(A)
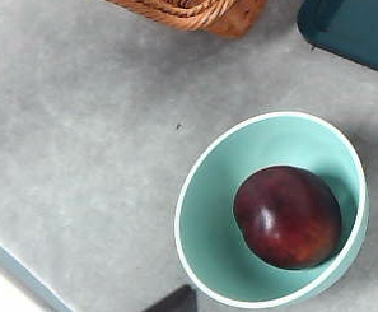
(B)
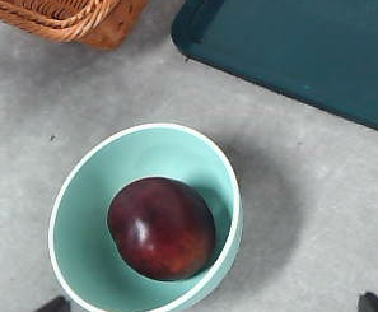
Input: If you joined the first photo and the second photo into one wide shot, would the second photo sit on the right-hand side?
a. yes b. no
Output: a. yes
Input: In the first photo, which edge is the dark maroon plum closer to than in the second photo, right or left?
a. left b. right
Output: b. right
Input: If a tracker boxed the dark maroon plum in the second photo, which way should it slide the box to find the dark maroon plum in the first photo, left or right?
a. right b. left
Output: a. right
